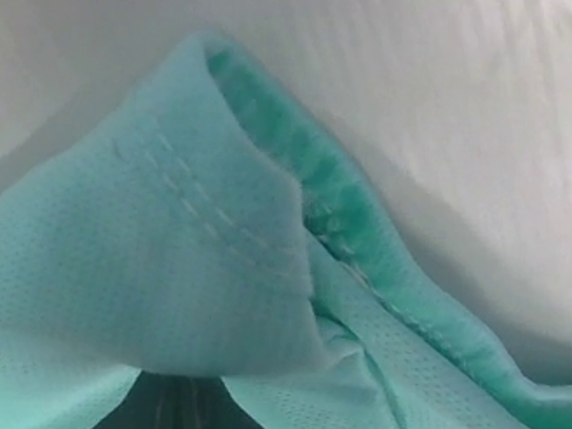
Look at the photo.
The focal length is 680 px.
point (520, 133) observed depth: 118 millimeters
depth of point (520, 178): 123 millimeters
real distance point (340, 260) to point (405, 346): 24 millimeters
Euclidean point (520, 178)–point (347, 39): 40 millimeters
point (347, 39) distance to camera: 109 millimeters
